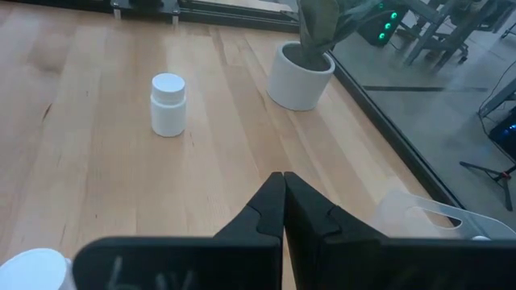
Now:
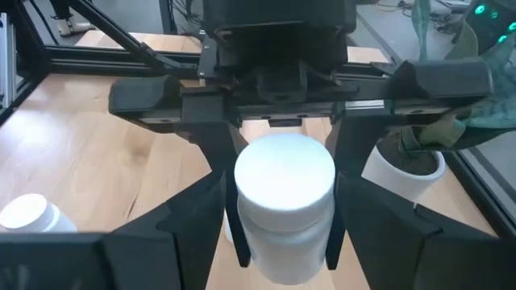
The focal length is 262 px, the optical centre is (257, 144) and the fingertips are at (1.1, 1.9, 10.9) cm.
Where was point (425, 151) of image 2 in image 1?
[318, 51]
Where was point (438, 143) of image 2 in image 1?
[326, 40]
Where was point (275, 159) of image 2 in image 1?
out of view
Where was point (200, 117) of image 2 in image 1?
out of view
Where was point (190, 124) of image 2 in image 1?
out of view
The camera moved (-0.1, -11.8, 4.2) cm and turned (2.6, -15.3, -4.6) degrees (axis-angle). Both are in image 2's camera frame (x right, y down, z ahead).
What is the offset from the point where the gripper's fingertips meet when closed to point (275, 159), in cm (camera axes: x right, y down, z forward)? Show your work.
In image 1: out of view, so can't triangulate
Estimated depth ≈ 9.7 cm
Right of the camera = (x - centre x) · depth / focal length = (275 - 257) · 9.7 / 262 = 0.7 cm
Down from the camera = (y - centre y) · depth / focal length = (159 - 144) · 9.7 / 262 = 0.6 cm
From the fingertips = (right, down, depth) - fingertips = (0.7, 0.6, 9.7) - (1.1, 1.9, 10.9) = (-0.4, -1.3, -1.2) cm
If I closed now, would that point be between the fingertips? maybe
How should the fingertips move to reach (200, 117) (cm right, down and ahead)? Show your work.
In image 1: out of view, so can't triangulate
Estimated depth ≈ 12.2 cm
Right of the camera = (x - centre x) · depth / focal length = (200 - 257) · 12.2 / 262 = -2.7 cm
Down from the camera = (y - centre y) · depth / focal length = (117 - 144) · 12.2 / 262 = -1.3 cm
From the fingertips = (right, down, depth) - fingertips = (-2.7, -1.3, 12.2) - (1.1, 1.9, 10.9) = (-3.8, -3.2, 1.3) cm
If I closed now, would that point be between the fingertips? no
